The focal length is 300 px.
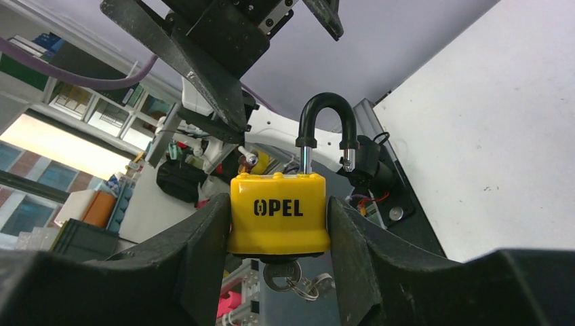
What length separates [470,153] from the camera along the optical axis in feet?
1.73

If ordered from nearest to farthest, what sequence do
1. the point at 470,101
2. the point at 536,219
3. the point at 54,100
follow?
the point at 536,219
the point at 470,101
the point at 54,100

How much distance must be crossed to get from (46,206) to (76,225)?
947mm

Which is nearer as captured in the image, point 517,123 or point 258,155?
point 517,123

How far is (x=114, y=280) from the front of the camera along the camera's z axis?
0.152 feet

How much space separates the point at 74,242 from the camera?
181.5 cm

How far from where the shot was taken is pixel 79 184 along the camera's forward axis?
102.82 inches

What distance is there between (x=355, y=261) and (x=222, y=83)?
15.1 centimetres

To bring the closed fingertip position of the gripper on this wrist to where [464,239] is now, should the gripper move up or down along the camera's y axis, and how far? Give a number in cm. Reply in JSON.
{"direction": "down", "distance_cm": 10.6}

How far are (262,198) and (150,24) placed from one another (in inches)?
5.57

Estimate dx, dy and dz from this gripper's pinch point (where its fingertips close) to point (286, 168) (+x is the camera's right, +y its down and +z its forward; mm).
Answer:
(7, -1, 789)

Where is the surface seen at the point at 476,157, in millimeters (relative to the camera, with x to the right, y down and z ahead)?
(337, -8, 516)

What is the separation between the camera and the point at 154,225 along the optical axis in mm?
2341

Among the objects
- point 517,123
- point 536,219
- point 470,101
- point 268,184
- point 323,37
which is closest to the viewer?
point 268,184

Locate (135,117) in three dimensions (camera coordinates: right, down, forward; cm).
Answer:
(-129.1, -39.2, 252.9)

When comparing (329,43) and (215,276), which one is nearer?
(215,276)

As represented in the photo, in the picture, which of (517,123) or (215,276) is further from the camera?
(517,123)

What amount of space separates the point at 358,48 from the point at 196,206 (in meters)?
2.25

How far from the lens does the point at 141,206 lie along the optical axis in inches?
93.18

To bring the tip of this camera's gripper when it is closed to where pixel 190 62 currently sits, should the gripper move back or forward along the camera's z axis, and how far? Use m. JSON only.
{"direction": "forward", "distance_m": 0.035}

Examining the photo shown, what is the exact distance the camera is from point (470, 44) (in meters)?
0.64

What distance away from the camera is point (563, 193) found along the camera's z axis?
40.1cm

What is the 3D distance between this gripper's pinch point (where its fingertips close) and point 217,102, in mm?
72

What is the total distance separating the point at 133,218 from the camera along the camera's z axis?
2259 mm

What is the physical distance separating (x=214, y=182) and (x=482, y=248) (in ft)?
7.70

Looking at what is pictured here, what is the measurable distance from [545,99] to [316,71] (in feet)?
1.52

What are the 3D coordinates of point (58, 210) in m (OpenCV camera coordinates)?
(-1.923, 0.403, 2.467)
